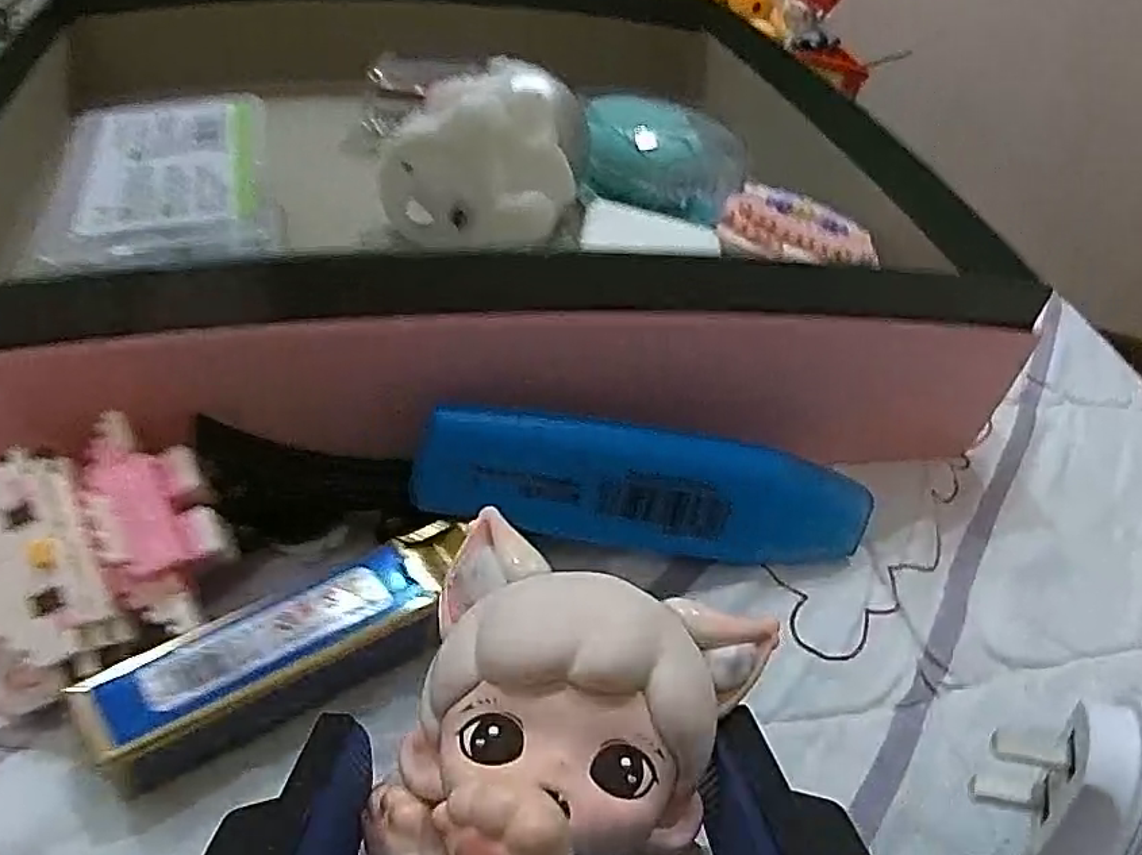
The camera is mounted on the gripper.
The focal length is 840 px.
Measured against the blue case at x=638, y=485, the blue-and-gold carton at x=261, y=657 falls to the left in the image.
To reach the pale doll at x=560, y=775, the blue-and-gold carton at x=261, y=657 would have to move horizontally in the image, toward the right.
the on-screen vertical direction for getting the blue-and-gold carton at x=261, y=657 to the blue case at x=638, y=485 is up
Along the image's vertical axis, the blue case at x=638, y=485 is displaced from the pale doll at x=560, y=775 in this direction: up.
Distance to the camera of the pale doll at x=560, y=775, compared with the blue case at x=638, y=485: closer.
